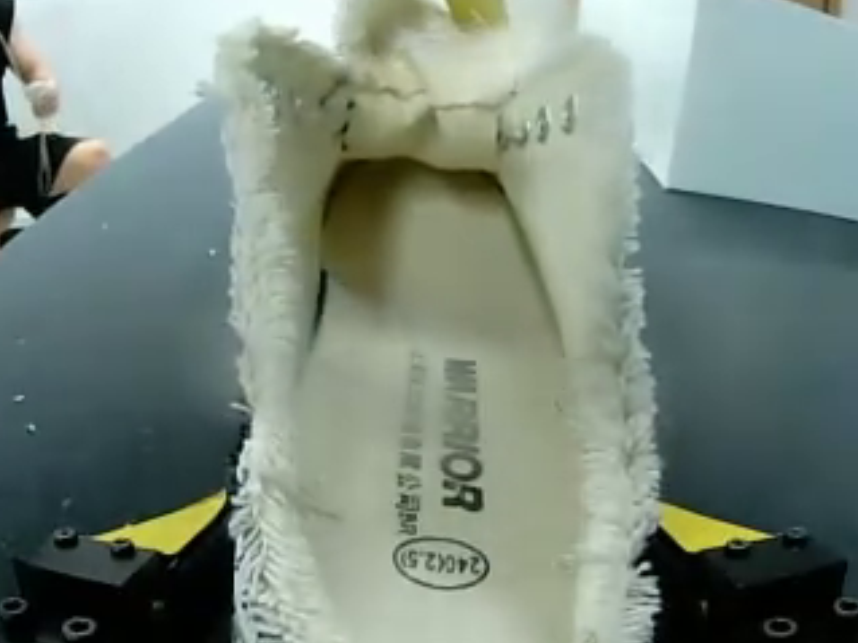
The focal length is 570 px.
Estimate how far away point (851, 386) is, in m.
0.179
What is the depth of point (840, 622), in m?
0.056
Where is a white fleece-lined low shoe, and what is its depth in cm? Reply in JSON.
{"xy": [447, 474], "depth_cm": 11.4}
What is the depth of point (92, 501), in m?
0.124
